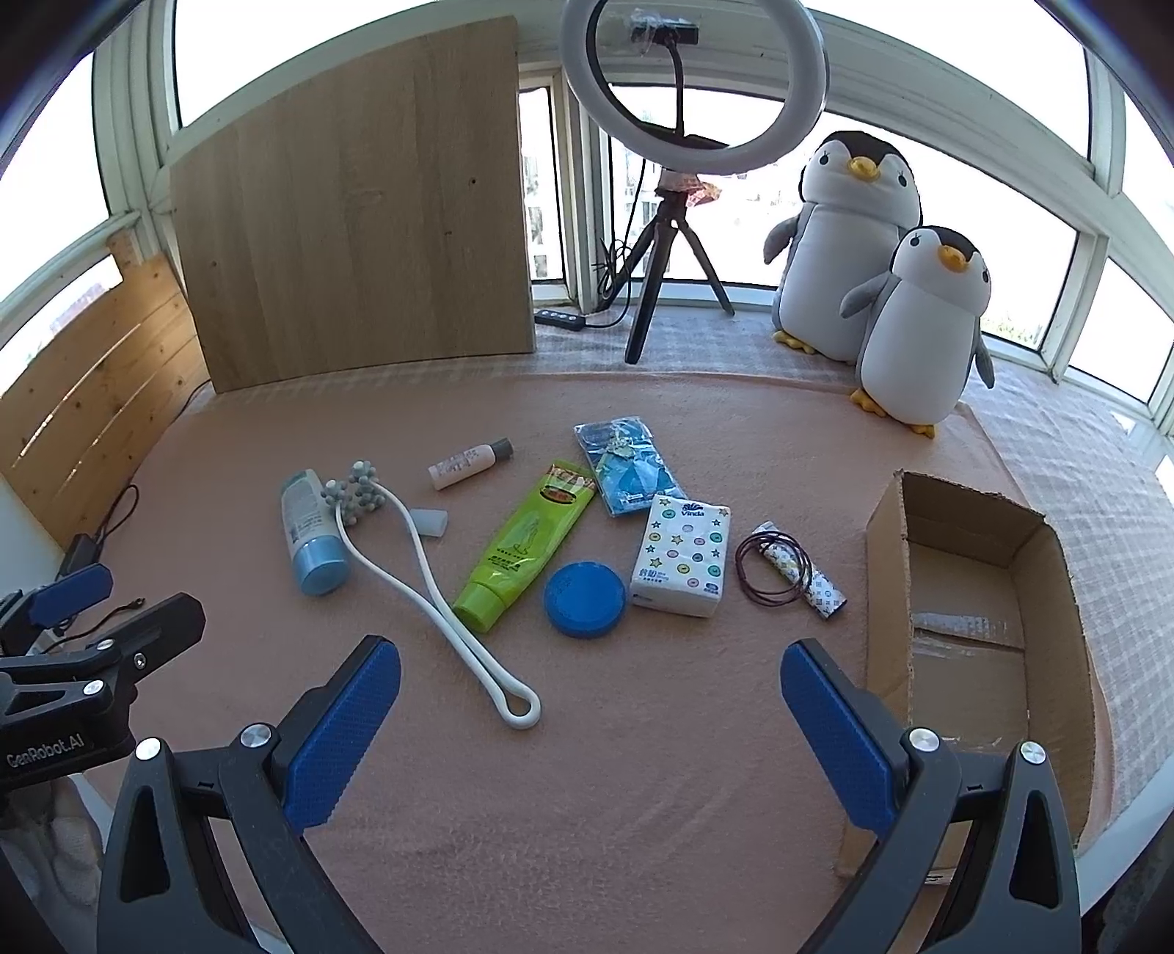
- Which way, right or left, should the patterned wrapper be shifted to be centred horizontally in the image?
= left
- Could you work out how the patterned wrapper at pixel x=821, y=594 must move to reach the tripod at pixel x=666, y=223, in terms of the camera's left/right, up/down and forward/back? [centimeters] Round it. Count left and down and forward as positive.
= +7, -36, +14
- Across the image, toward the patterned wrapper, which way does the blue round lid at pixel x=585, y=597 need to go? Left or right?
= right
